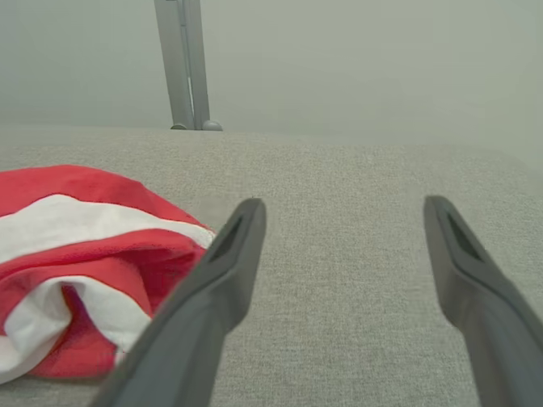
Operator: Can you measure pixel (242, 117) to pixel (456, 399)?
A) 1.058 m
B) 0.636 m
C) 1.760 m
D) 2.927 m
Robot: B
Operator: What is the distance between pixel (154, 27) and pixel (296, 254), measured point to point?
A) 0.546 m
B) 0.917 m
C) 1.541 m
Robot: A
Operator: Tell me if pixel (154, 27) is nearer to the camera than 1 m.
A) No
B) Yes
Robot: B
